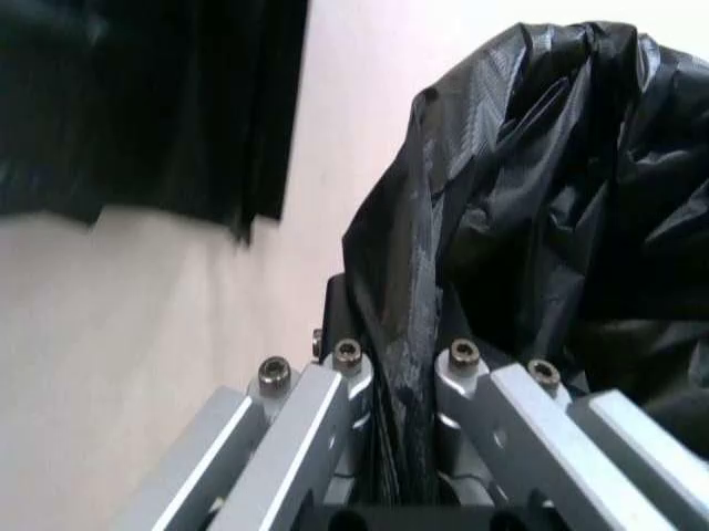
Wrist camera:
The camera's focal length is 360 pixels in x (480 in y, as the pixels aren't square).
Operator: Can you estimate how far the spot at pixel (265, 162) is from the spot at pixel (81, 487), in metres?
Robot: 0.336 m
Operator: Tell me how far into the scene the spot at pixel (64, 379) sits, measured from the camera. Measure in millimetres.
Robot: 355 mm
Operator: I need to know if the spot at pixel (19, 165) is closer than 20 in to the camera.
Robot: yep
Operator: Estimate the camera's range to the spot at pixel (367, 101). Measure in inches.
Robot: 19.5 in
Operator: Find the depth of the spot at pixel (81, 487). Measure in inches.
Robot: 15.3 in
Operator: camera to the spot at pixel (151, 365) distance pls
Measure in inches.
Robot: 15.9 in
